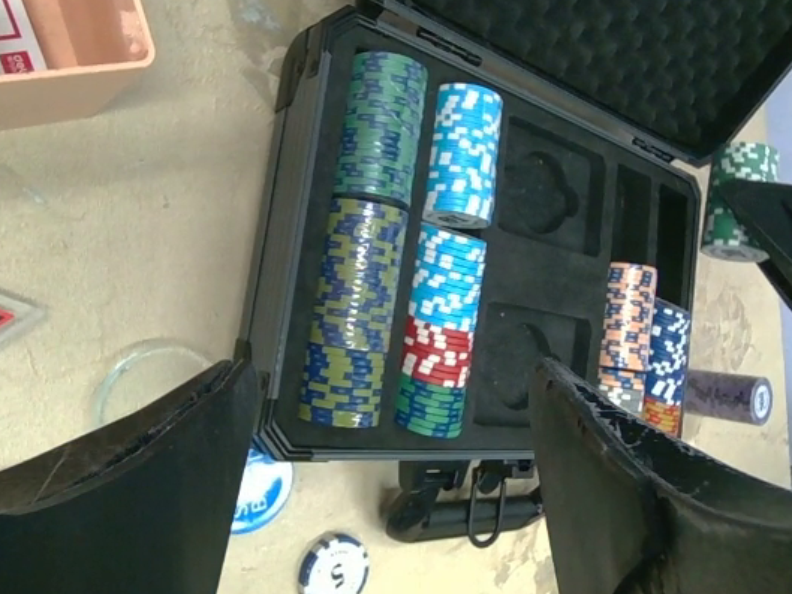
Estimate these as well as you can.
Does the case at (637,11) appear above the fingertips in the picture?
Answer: Yes.
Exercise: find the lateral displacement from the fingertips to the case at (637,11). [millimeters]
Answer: I'd say 139 mm to the right.
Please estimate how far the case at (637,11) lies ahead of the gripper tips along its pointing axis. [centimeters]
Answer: About 30.0 cm.
